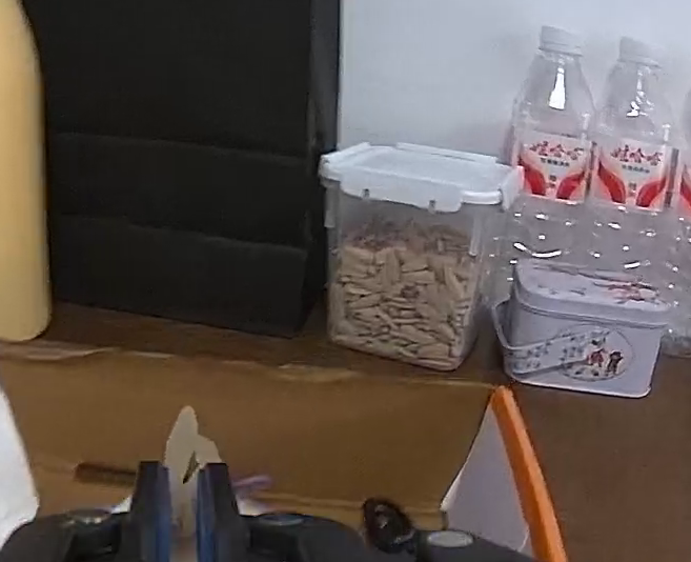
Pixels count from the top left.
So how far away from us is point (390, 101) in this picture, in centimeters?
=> About 60.0 centimeters.
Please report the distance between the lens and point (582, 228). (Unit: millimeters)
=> About 552 millimeters.
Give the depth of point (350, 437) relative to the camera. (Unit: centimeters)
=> About 34.6 centimeters.
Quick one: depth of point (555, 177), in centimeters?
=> About 54.5 centimeters.
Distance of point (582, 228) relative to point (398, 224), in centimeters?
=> About 15.4 centimeters.
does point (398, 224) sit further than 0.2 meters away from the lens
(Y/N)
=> Y.
